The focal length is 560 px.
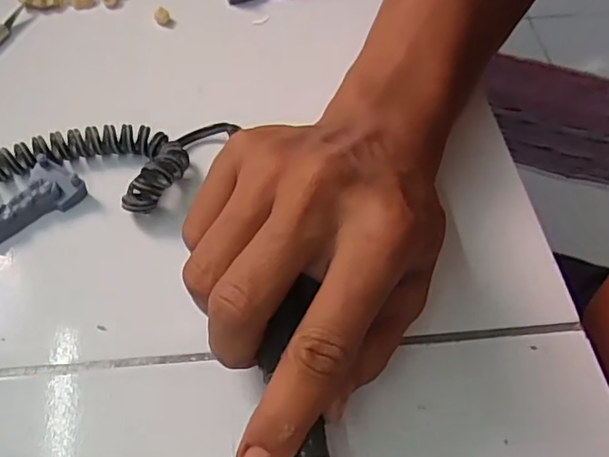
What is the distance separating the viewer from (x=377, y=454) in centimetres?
23.5

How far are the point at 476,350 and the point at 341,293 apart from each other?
101 millimetres

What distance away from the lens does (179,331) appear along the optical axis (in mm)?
249

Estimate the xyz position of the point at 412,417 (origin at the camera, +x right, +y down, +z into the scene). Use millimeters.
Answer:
(45, 81, 244)

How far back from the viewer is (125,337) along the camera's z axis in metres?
0.243

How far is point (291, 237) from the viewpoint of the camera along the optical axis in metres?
0.198

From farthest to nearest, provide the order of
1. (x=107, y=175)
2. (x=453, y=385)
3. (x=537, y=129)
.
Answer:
(x=537, y=129)
(x=107, y=175)
(x=453, y=385)

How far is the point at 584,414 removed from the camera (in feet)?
0.855

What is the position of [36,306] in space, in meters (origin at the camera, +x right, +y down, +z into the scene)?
(-0.124, 0.036, 0.244)

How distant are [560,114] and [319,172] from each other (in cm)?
138.7

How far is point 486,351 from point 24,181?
24.1 centimetres

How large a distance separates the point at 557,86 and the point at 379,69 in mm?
1294

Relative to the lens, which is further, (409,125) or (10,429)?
(409,125)

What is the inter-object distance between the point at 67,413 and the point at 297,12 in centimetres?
28.4

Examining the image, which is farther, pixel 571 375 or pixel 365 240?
pixel 571 375

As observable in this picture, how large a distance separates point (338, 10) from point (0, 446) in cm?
32.8

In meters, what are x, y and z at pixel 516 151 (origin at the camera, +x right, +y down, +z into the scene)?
(0.468, -0.170, 1.349)

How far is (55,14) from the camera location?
345 mm

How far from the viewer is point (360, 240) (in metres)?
0.198

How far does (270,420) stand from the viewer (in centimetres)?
19.1

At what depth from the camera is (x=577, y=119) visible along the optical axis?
57.02 inches

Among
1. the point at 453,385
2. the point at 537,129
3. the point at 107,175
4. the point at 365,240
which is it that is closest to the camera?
the point at 365,240

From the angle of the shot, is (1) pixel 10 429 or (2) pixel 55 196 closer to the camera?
(1) pixel 10 429
